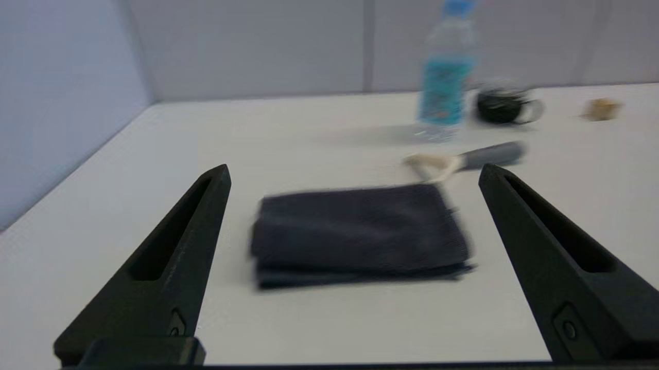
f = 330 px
What's the z-distance of the point at (x=602, y=217) from the camera?
(a) 0.568 meters (b) 0.317 meters
Answer: (b) 0.317 meters
Find the distance between the point at (x=332, y=226) and the camera.
(a) 0.139 meters (b) 0.033 meters (c) 0.284 meters (d) 0.068 meters
Answer: (c) 0.284 meters
The point at (x=407, y=167) to the point at (x=293, y=199), how far?
(a) 0.067 meters (b) 0.103 meters (c) 0.159 meters (d) 0.043 meters
Answer: (c) 0.159 meters
How far back from the lens is the point at (x=477, y=310)?
(a) 0.240 meters (b) 0.451 meters (c) 0.849 meters
Answer: (a) 0.240 meters
The point at (x=611, y=183) — depth?
(a) 0.657 meters (b) 0.361 meters
Answer: (b) 0.361 meters
